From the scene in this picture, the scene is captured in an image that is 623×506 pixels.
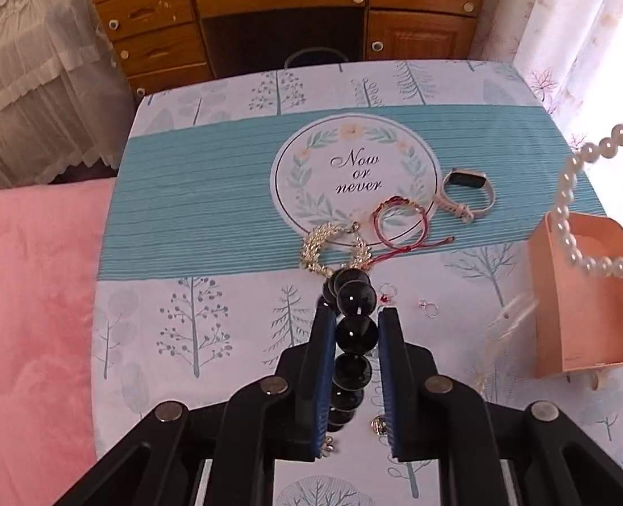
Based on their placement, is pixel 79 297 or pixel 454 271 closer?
pixel 454 271

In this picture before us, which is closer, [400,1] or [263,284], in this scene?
[263,284]

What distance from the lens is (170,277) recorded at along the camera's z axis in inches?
14.47

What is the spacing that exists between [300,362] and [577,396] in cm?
34.7

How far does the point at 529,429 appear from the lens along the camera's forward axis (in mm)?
59

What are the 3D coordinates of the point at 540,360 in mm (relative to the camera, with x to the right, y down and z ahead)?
(223, 114, 281)

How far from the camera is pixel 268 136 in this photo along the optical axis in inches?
17.44

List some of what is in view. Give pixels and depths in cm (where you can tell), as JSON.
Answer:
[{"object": "orange box", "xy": [588, 308], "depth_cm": 29.8}, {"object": "table", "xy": [185, 321], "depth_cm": 34.5}, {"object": "black bead bracelet", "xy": [350, 321]}]

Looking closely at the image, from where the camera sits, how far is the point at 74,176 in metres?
1.217

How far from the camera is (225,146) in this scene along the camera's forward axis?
44.2cm

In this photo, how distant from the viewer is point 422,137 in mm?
423

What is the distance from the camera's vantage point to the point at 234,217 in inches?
15.47

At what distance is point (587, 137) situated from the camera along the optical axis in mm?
503

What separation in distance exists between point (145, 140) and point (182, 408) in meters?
0.495

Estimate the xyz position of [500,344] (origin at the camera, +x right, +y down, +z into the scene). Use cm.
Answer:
(18.4, 9.6, 30.3)

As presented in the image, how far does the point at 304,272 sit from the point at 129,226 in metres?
0.237

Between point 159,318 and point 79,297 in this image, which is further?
point 79,297
